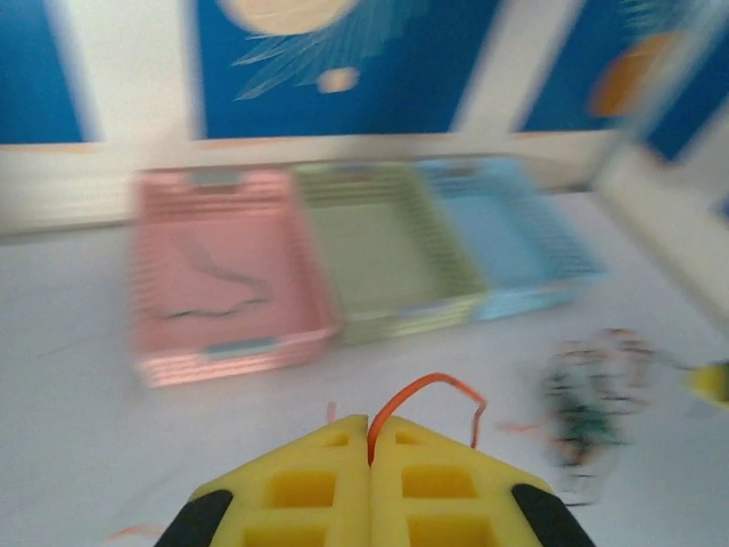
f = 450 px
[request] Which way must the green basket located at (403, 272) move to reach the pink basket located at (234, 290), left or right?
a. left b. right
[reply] a
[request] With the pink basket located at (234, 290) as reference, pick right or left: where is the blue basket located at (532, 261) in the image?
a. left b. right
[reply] b
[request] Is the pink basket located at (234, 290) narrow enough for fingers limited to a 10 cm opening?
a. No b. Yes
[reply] a
